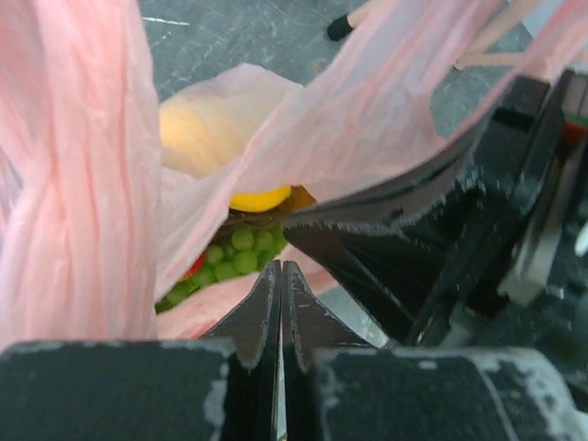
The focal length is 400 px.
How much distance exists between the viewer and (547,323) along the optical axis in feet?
0.31

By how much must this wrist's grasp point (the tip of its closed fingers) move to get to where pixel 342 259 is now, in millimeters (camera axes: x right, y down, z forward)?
(25, -2, 26)

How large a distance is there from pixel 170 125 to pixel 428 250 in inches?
8.36

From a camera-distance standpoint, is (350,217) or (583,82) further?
(350,217)

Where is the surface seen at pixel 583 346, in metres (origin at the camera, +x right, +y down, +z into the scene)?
(0.077, 0.034, 0.106)

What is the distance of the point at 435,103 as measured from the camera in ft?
1.43

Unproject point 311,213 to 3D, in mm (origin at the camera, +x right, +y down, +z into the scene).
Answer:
(8, -3, 183)

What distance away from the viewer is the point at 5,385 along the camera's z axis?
0.03 meters

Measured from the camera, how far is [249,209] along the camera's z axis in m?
0.30

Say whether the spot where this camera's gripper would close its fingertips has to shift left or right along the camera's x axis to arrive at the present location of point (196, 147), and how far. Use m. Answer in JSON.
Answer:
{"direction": "left", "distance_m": 0.062}

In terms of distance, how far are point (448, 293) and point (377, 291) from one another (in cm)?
4.9

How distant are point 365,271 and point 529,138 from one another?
8.4cm

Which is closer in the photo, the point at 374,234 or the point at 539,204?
the point at 539,204

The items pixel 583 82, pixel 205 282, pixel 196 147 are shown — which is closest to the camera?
pixel 583 82

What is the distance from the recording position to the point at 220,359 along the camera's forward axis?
0.110 feet

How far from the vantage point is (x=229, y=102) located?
282 millimetres

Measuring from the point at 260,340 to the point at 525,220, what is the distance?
0.07m

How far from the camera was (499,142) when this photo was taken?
0.323ft

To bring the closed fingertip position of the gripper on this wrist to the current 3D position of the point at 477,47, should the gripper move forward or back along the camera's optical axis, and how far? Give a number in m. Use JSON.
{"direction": "forward", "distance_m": 0.262}

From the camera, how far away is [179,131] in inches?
10.79

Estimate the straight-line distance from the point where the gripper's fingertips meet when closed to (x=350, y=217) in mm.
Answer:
34

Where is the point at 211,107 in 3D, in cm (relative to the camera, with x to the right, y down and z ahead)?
(-5.8, -8.0, 28.1)

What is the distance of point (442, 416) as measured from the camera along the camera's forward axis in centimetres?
3.0

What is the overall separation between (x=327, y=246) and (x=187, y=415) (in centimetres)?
14.8

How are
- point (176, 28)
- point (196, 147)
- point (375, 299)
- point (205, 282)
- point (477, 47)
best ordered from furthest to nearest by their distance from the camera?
point (477, 47) > point (176, 28) > point (205, 282) > point (196, 147) > point (375, 299)

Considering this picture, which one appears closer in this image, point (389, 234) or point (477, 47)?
point (389, 234)
